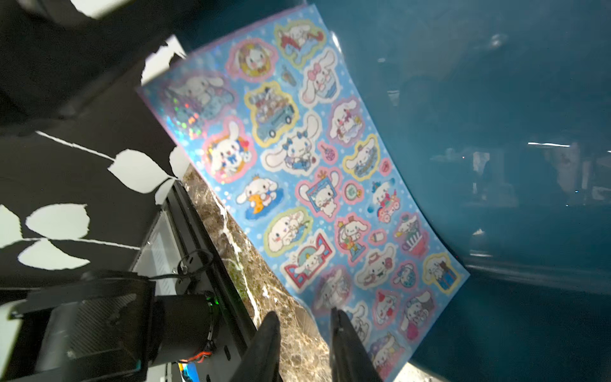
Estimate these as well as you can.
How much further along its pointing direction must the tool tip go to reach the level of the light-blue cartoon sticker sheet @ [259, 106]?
35 millimeters
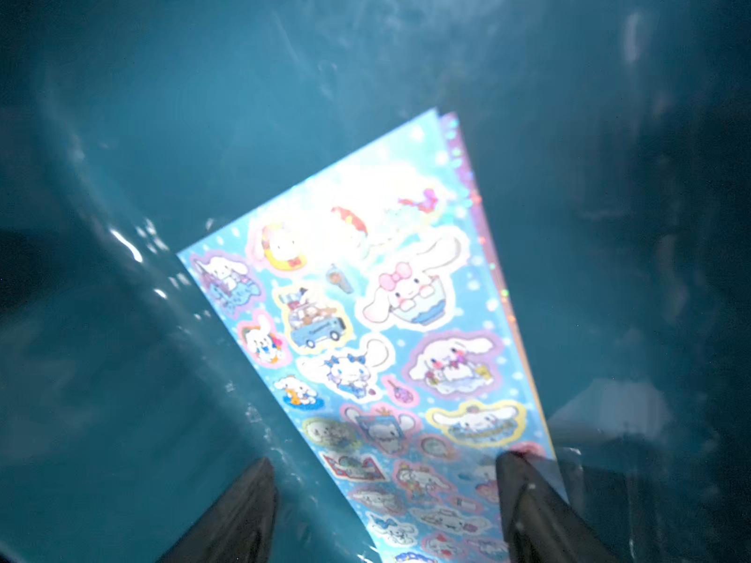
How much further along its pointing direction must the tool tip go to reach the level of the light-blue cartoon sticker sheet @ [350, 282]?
12 millimeters
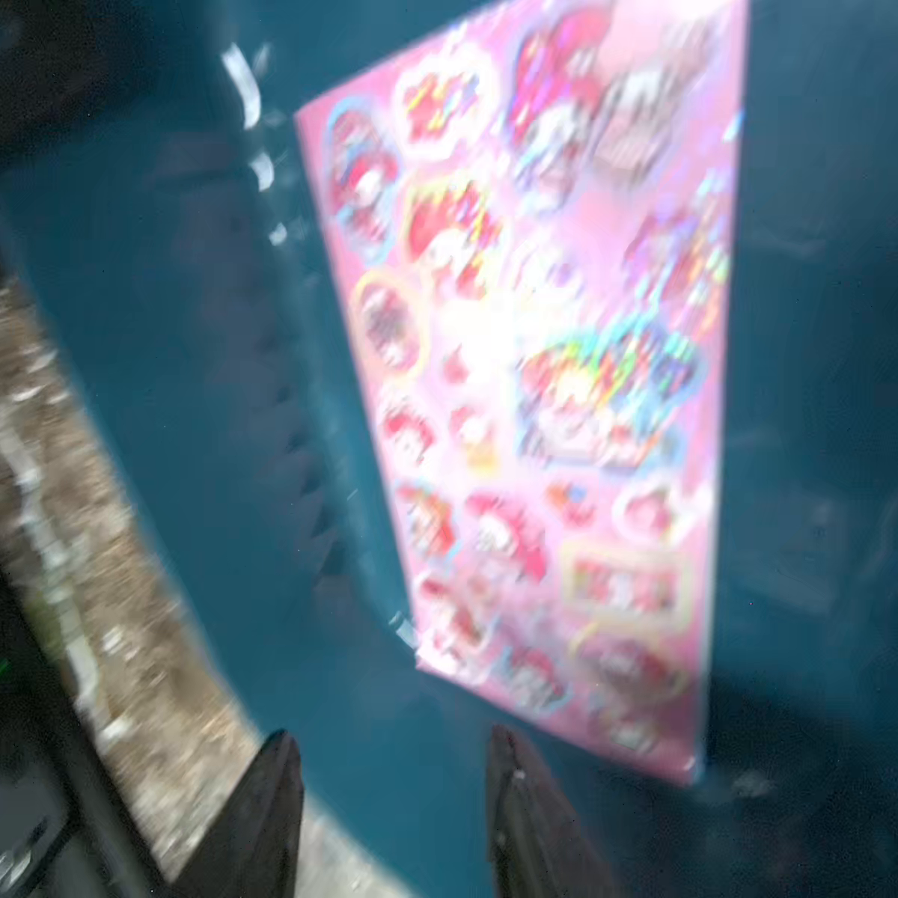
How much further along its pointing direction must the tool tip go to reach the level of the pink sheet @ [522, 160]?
56 millimeters
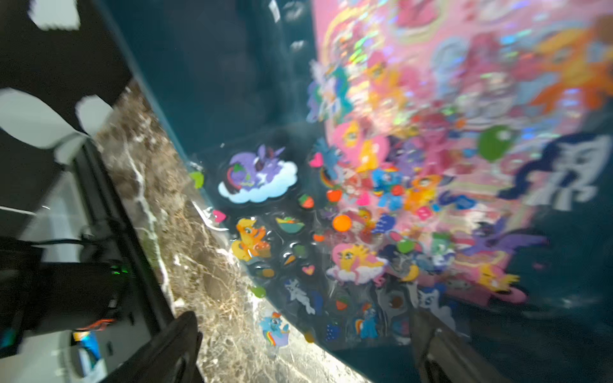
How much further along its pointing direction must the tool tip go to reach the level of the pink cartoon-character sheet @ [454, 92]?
26 millimeters
